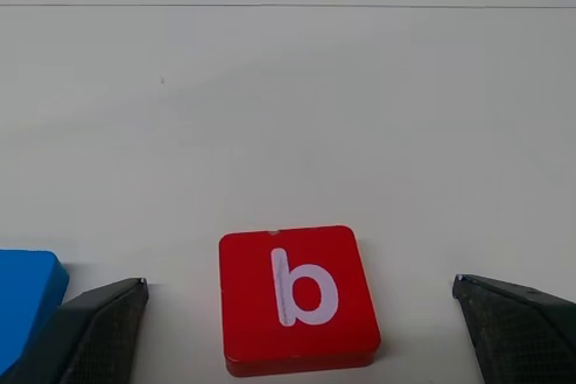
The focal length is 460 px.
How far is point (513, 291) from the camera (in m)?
0.086
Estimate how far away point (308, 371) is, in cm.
10.8
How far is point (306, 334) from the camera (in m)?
0.100
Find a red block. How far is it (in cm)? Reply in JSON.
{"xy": [299, 313], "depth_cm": 10.2}
